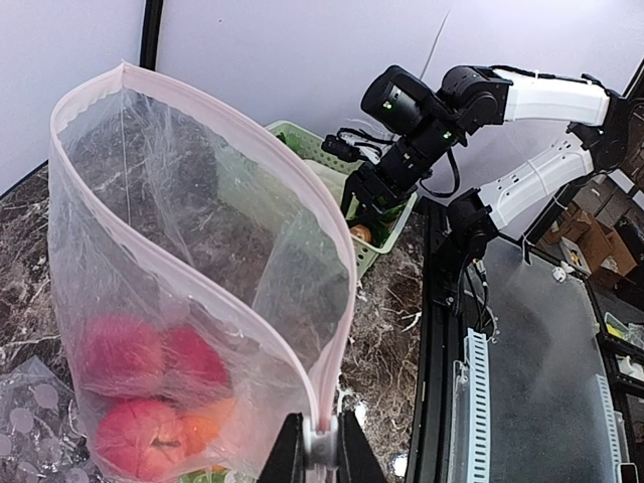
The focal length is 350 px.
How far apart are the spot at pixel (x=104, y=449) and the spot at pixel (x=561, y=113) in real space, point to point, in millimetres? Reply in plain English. Straight-line distance, the spot at pixel (x=104, y=449) to the spot at pixel (x=561, y=113): 586 millimetres.
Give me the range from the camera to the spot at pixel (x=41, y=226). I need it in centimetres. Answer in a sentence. Seen from the camera, the spot at pixel (x=41, y=226) lies at a depth of 40.2 centimetres.
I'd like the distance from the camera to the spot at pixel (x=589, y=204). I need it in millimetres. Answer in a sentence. Measured from the camera, the spot at pixel (x=589, y=204) is 2862 millimetres away.
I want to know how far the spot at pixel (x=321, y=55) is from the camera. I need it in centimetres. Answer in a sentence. In this image, the depth of the spot at pixel (x=321, y=55) is roughly 61.9 centimetres.
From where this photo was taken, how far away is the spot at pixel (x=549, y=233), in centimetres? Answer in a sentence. The spot at pixel (x=549, y=233) sits 255.2 centimetres from the camera.
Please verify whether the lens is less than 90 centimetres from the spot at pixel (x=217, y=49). Yep.
